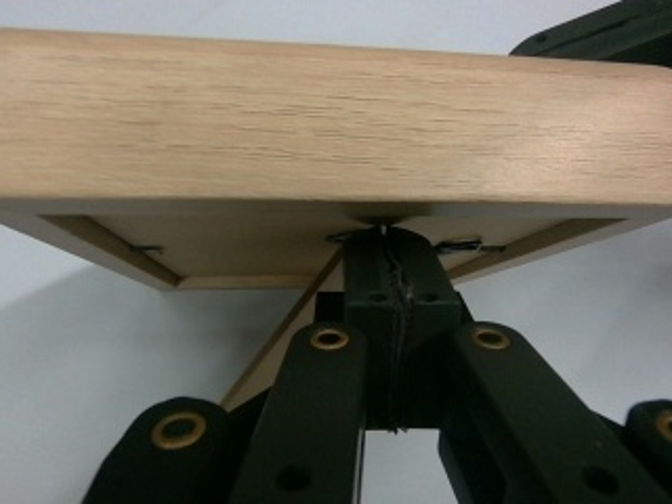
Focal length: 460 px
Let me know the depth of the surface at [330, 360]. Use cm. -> Roughly 6.3 centimeters.
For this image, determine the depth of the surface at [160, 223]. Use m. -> That's 0.087 meters.
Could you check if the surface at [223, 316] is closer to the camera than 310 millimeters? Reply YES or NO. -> YES.
